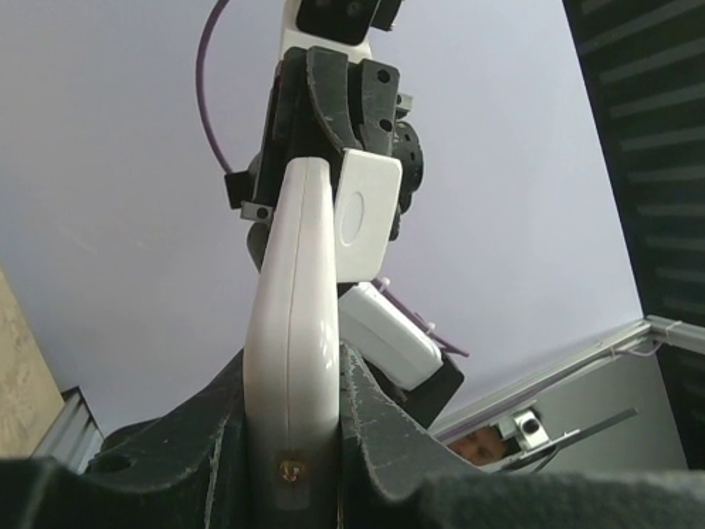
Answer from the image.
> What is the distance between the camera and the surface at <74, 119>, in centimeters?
Roughly 73.4 cm
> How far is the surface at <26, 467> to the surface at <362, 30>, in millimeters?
Roughly 311 mm
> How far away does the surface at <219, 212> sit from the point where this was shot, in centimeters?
Roughly 79.6 cm
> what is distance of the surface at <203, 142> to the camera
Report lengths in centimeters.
Roughly 78.1 cm
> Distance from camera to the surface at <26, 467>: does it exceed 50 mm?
Nope
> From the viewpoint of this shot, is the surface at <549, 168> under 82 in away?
Yep
